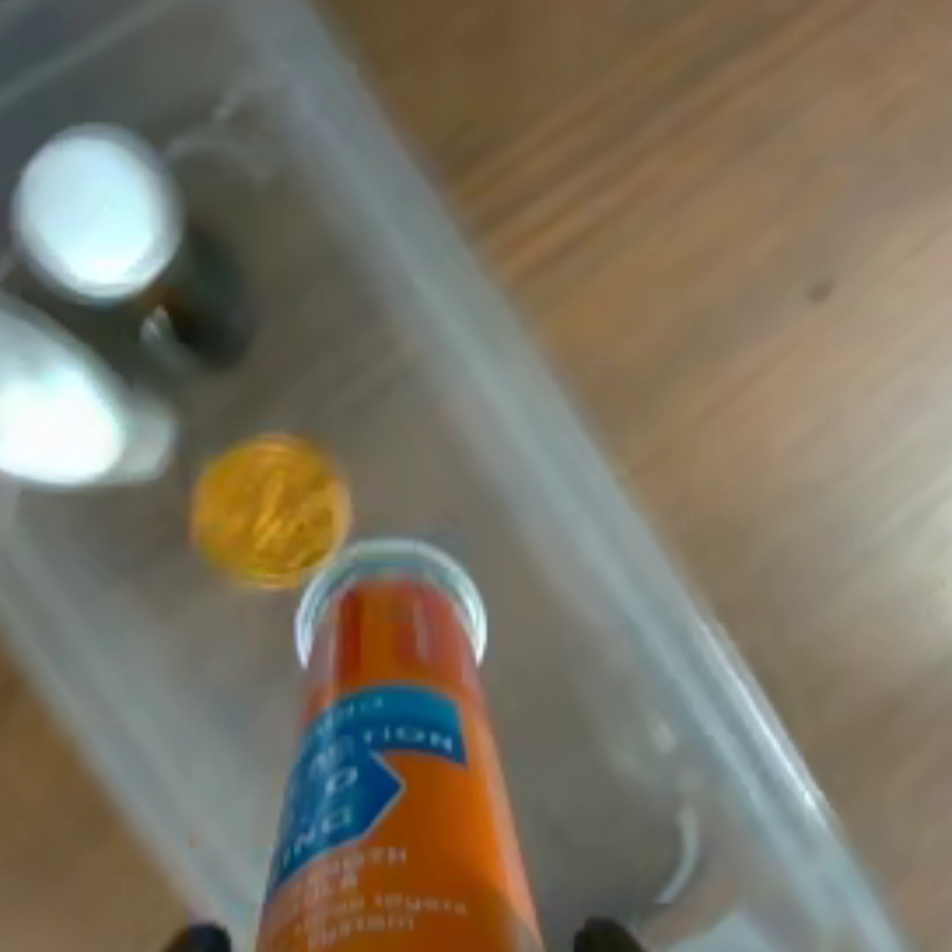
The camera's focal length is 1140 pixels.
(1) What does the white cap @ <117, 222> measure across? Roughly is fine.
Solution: approximately 3 cm
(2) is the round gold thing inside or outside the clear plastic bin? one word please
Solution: inside
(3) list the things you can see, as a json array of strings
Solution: ["clear plastic bin", "orange container with blue label", "round gold object", "white round-topped object", "shiny white object", "wooden surface"]
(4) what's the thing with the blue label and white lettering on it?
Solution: it's an orange tube-shaped container with a pale rim at one end.
